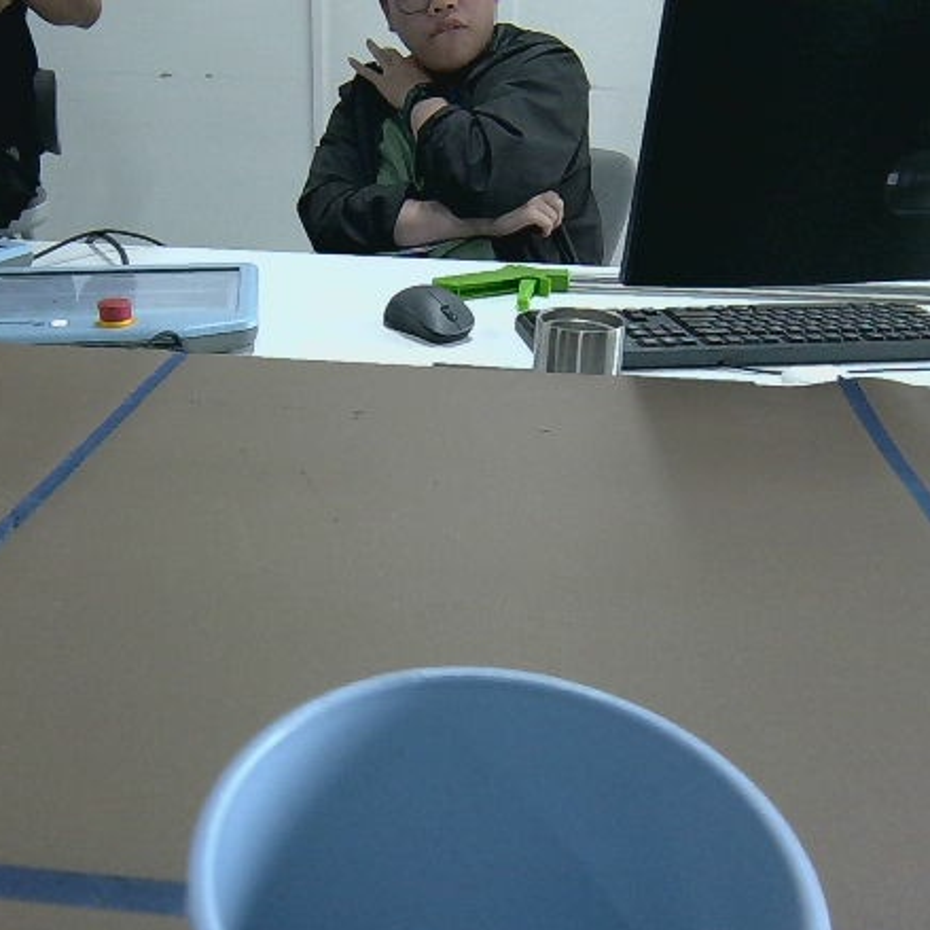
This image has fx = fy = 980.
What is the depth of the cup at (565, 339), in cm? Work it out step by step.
Actual size ≈ 5.5 cm
Edge pixels: (534, 338), (620, 343)
Apparent size = √((620 - 534)² + (343 - 338)²) = 86 px
Distance from the camera = focal length · actual size / apparent size = 980 · 5.5 / 86 = 62.7 cm
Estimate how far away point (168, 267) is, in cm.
104.7
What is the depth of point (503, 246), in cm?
136.3
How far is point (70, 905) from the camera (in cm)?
24.1
